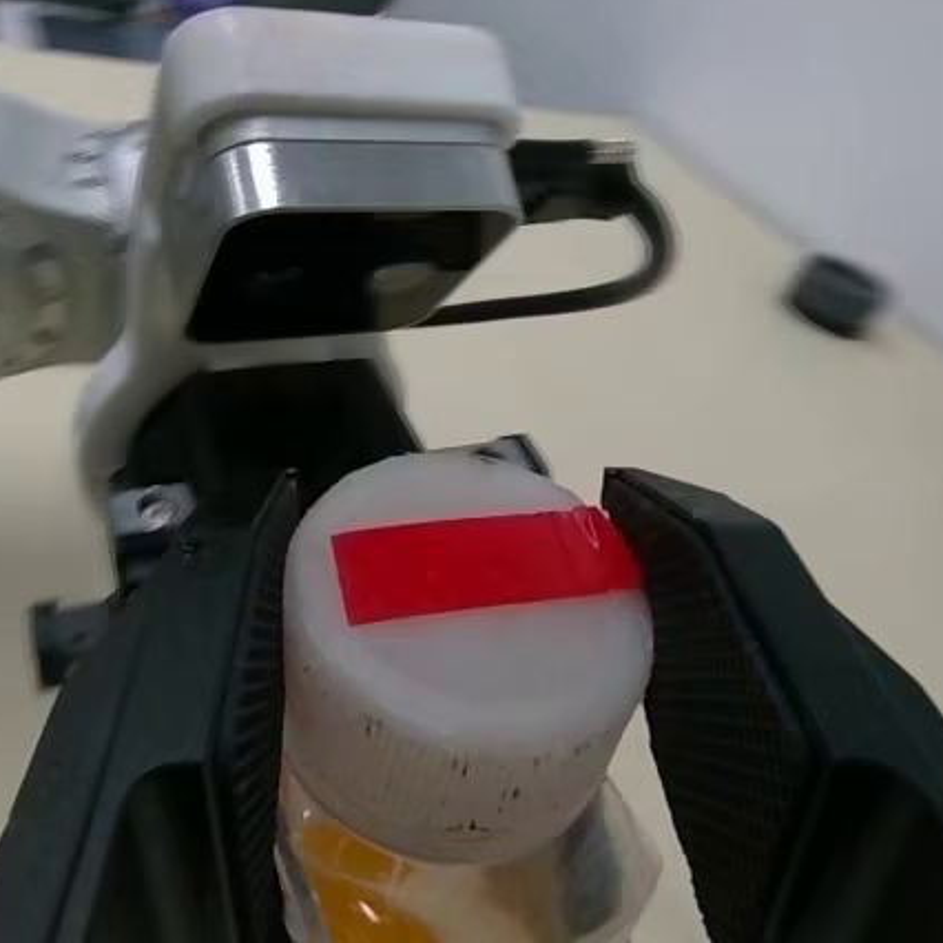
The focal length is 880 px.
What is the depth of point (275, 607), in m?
0.085
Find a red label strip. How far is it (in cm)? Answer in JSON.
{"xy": [459, 565], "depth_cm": 8.9}
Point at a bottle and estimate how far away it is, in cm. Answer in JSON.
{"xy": [470, 643], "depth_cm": 8.3}
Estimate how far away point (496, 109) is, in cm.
11.5
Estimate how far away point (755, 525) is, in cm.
8.2
